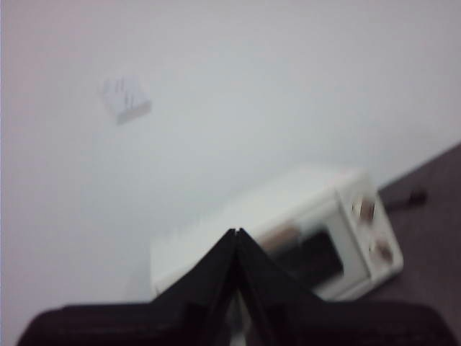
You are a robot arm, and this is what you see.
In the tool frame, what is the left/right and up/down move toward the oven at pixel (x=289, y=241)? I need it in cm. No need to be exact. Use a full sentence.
To line the gripper up with the oven at pixel (x=289, y=241) in its own frame, it should move 7 cm right and 18 cm down.
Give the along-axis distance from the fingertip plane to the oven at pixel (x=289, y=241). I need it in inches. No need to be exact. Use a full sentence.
In the gripper's forward direction, the gap from the tips to the oven at pixel (x=289, y=241) measures 11 in.
